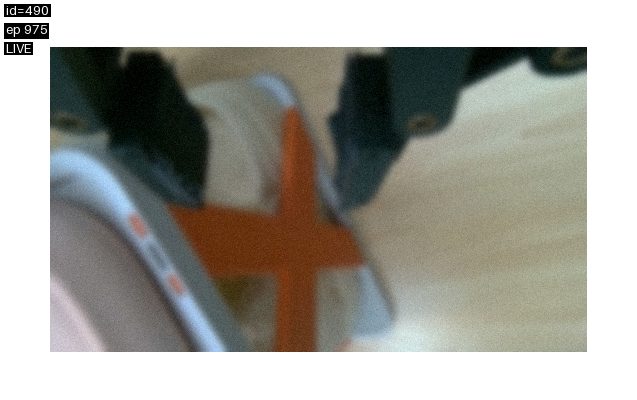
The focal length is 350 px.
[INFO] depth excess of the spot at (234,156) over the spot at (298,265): 4.8 centimetres
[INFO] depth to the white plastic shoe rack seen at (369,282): 31.2 centimetres
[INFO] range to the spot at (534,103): 22.2 centimetres
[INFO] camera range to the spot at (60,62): 5.3 centimetres
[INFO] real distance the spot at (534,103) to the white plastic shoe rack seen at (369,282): 18.5 centimetres
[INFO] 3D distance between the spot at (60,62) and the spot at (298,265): 16.6 centimetres
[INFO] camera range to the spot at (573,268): 26.6 centimetres
